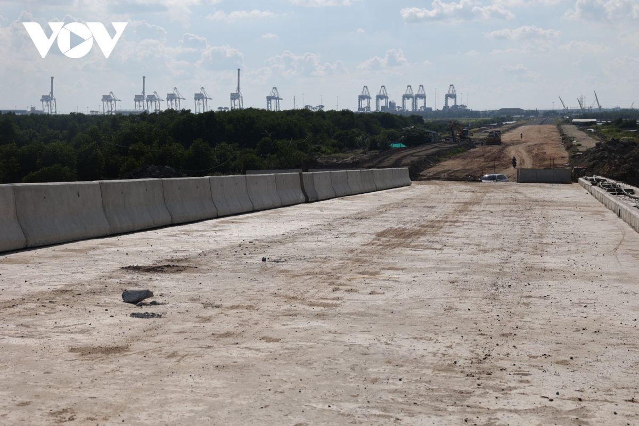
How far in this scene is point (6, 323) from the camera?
23.1ft

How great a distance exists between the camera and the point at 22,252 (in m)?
11.7

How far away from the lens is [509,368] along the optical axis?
19.0ft

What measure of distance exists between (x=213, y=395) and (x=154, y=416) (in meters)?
0.54

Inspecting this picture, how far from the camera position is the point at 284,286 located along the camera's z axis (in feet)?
30.5

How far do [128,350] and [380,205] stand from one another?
61.7ft

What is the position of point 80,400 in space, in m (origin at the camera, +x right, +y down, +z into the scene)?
(-1.74, 1.36, 4.89)

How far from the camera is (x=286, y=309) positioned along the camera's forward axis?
789cm

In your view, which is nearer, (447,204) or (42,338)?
(42,338)

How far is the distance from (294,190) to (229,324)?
17746 millimetres

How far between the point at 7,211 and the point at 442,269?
7.57 meters

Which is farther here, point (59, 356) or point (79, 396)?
point (59, 356)

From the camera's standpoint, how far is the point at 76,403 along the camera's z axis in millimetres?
4832

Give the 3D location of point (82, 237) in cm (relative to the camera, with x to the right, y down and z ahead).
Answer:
(-473, 48, 1345)

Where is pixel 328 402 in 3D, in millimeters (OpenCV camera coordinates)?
(64, 1385, 4906)

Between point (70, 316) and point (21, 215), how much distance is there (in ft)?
18.3

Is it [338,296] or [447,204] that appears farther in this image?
[447,204]

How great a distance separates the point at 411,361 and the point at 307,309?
217cm

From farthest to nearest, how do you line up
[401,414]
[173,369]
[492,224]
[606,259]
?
[492,224]
[606,259]
[173,369]
[401,414]

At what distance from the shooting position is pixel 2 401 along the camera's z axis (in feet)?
15.8

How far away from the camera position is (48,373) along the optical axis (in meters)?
5.48

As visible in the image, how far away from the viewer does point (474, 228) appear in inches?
676

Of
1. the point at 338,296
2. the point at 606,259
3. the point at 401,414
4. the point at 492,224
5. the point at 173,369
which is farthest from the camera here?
the point at 492,224
